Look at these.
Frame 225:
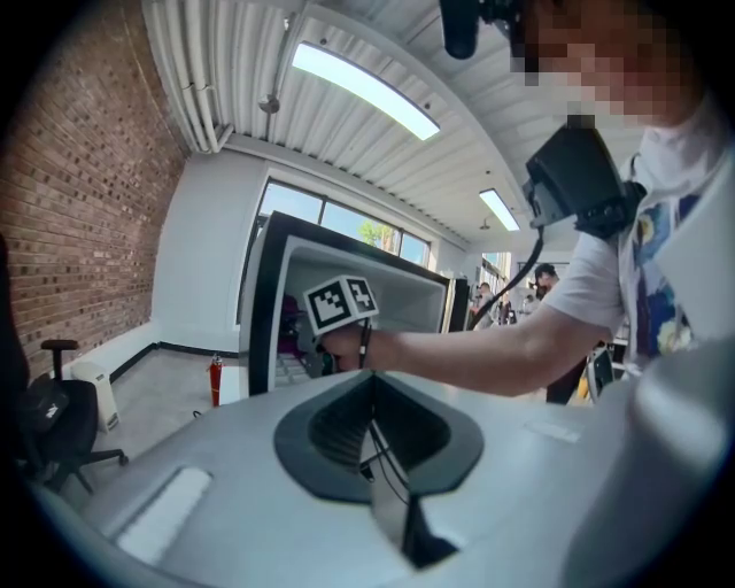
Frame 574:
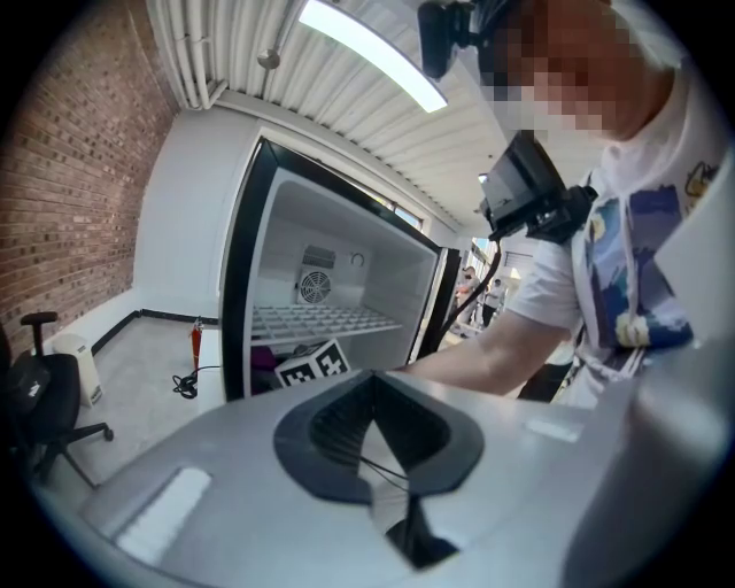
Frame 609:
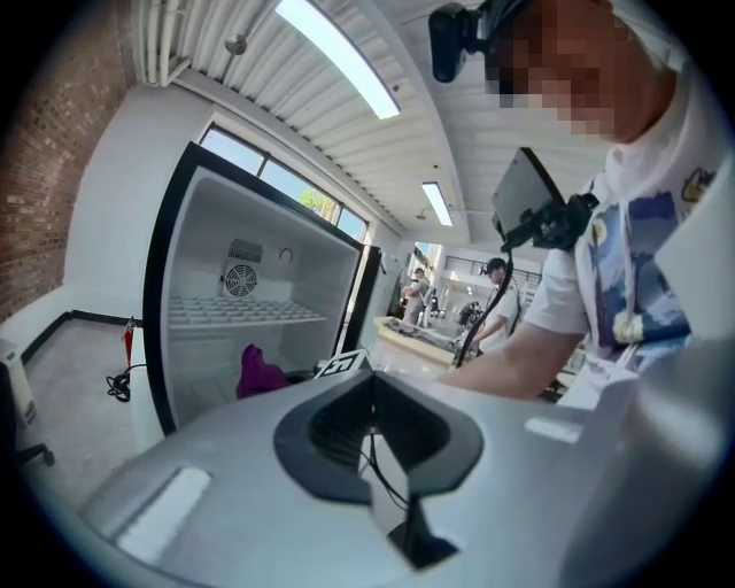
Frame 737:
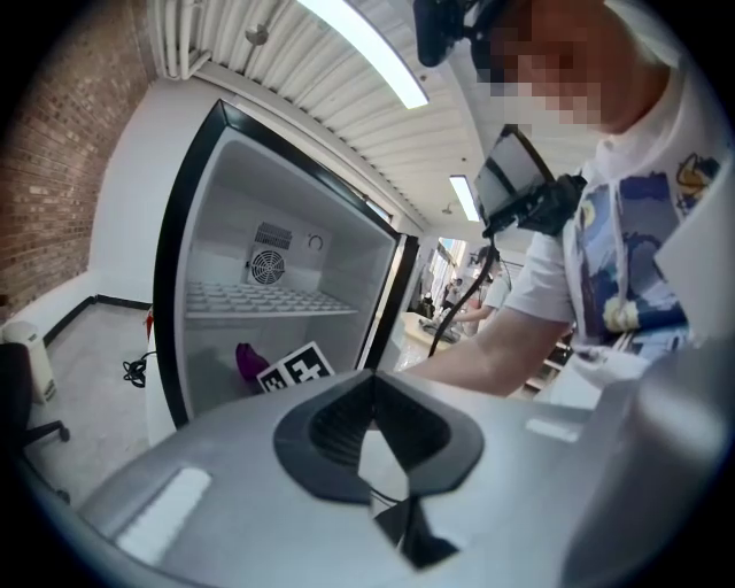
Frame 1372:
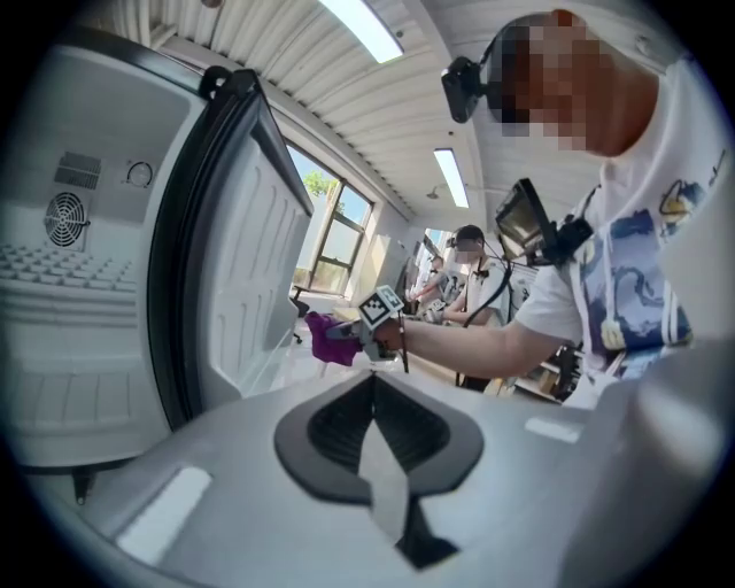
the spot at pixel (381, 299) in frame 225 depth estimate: 20 in
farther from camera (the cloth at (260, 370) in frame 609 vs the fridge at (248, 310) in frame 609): the fridge
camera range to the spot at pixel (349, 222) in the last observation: 121 in
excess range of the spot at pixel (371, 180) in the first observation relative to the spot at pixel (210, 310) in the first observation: 26 in
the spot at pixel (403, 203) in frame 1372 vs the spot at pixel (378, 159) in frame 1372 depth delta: 47 in
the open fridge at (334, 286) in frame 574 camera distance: 17 in
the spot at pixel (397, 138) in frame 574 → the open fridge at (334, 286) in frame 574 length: 87 in
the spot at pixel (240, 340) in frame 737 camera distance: 14 in
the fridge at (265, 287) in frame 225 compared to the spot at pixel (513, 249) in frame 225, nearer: the fridge at (265, 287) in frame 225
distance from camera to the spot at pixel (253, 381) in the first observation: 6 in
